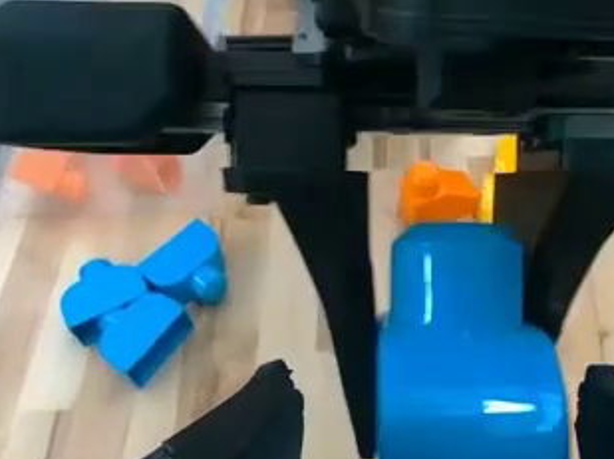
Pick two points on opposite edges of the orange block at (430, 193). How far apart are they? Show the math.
Real span ≈ 6.9 cm
Edge pixels: (400, 193), (479, 193)
Span in pixels = 479 - 400 = 79 px
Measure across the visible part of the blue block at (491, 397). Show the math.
Real span ≈ 3.2 cm
Edge pixels: (378, 397), (565, 397)
Span in pixels = 565 - 378 = 187 px
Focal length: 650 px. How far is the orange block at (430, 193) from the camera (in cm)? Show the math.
Distance from the camera = focal length · real span / span in pixels = 650 · 6.9 / 79 = 56.8 cm
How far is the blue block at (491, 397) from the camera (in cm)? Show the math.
Distance from the camera = focal length · real span / span in pixels = 650 · 3.2 / 187 = 11.1 cm
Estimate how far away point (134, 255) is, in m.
0.546
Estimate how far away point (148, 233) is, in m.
0.559
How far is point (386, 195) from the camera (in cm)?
57.6
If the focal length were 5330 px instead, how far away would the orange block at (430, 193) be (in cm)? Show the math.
Distance from the camera = focal length · real span / span in pixels = 5330 · 6.9 / 79 = 465.5 cm
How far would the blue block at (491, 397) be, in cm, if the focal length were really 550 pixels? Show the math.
Distance from the camera = focal length · real span / span in pixels = 550 · 3.2 / 187 = 9.4 cm
